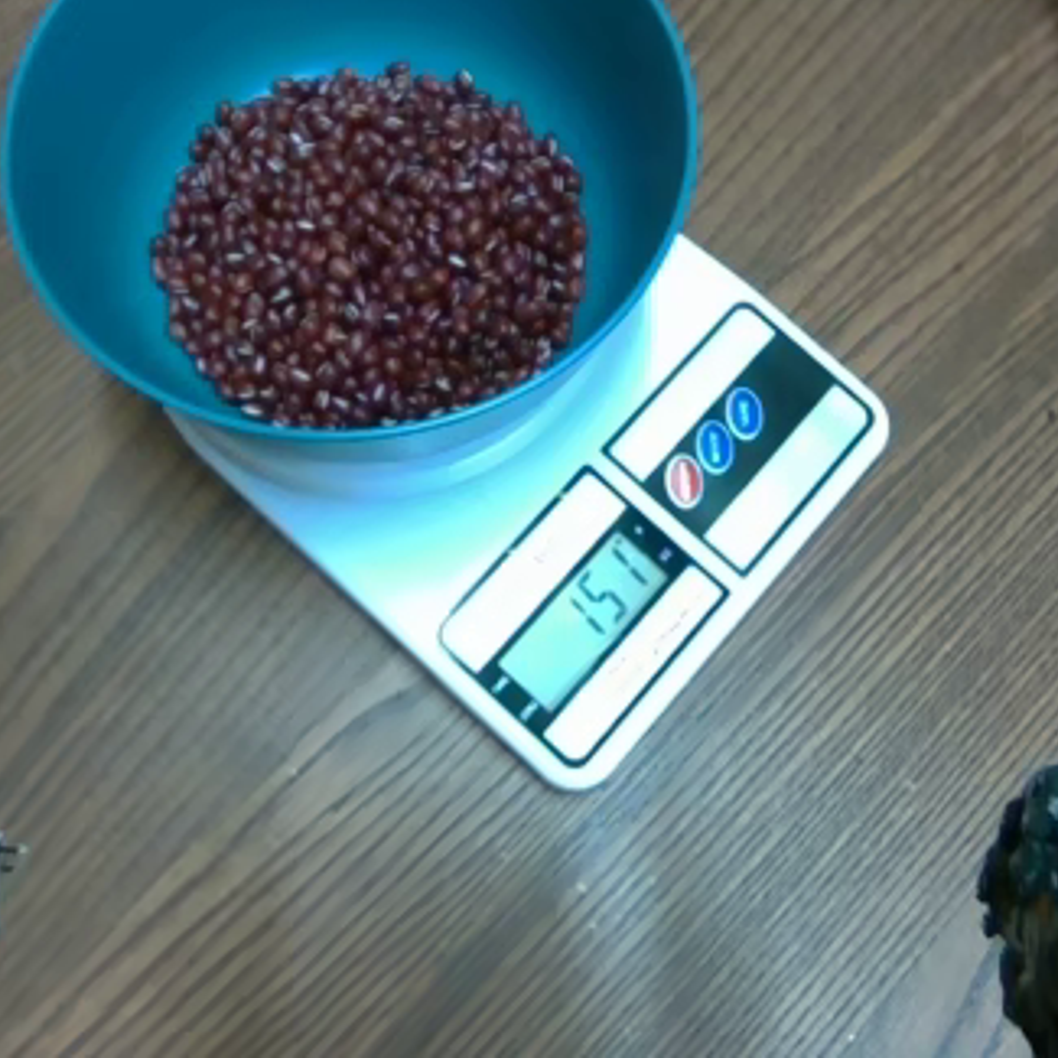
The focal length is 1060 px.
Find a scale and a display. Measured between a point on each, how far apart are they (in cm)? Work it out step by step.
Scale: at (561, 551), depth ~ 30.4 cm
Display: at (590, 613), depth ~ 30.1 cm
Difference in the image plane ~ 1.9 cm
Depth difference = 30.4 - 30.1 = 0.3 cm
Distance = sqrt(difference in the image plane**2 + depth difference**2) = sqrt(1.9**2 + 0.3**2) = 1.9 cm
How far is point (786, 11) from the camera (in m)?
0.390
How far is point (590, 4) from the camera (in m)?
0.284
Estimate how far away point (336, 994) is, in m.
0.286
